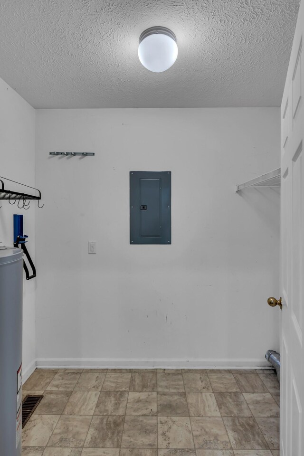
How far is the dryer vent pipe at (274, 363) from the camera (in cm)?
232.6
